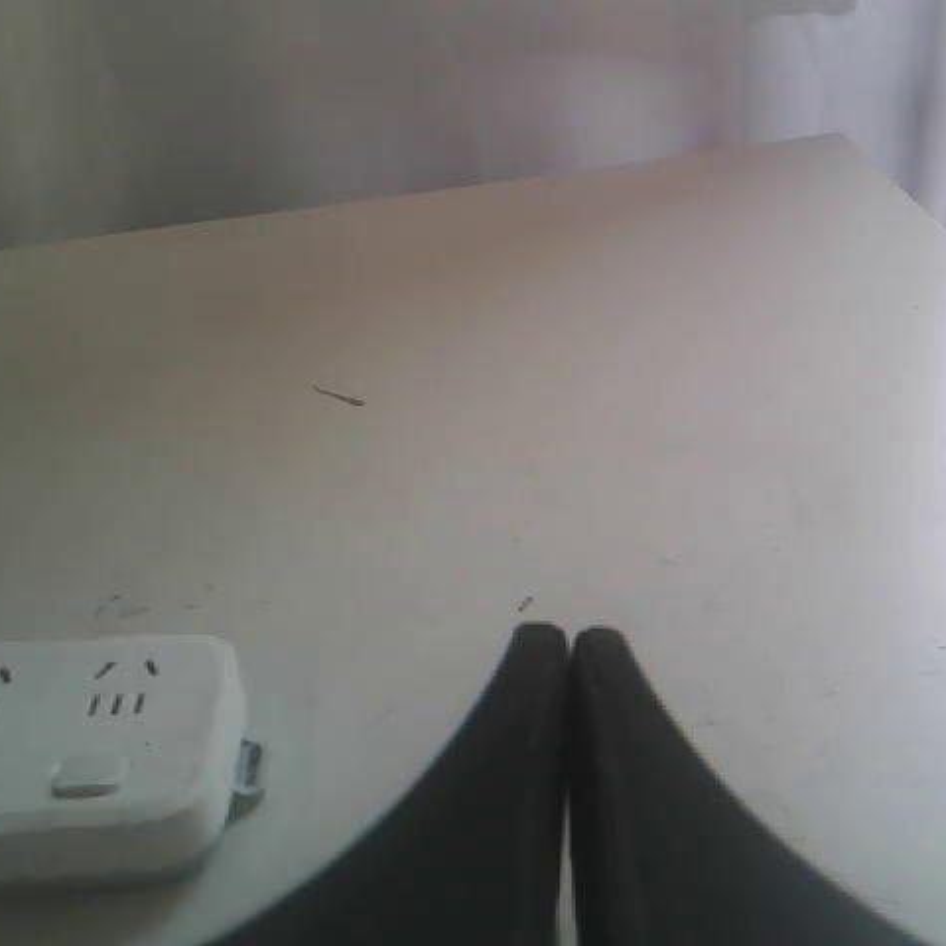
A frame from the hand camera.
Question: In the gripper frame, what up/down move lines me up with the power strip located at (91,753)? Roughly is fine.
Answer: Down: 11 centimetres.

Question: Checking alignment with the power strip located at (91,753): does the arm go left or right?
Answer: Left.

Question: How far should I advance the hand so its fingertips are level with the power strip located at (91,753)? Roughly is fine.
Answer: 13 centimetres.

